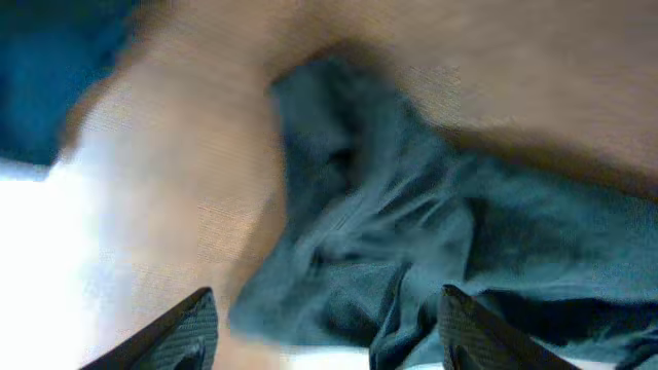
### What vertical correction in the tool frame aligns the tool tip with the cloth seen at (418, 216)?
Down: 2.4cm

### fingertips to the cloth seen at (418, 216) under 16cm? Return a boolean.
True

